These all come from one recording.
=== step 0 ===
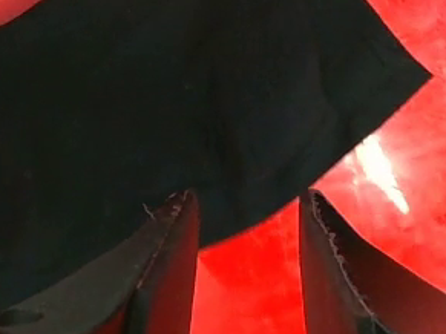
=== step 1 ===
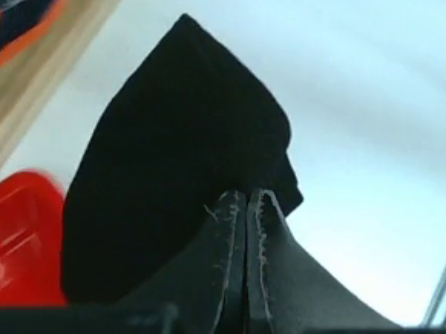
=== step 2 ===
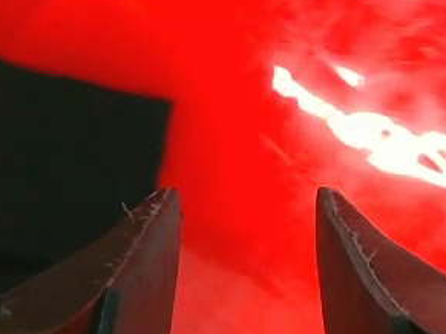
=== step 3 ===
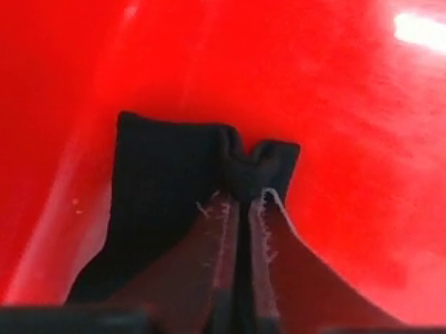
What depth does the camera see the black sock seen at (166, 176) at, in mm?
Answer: About 152 mm.
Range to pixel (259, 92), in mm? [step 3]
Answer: Its depth is about 149 mm.
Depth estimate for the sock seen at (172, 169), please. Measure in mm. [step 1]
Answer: Depth: 167 mm.
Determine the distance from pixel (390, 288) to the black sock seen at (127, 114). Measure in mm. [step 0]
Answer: 113 mm
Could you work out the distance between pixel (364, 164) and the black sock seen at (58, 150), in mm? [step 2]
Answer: Close to 115 mm.
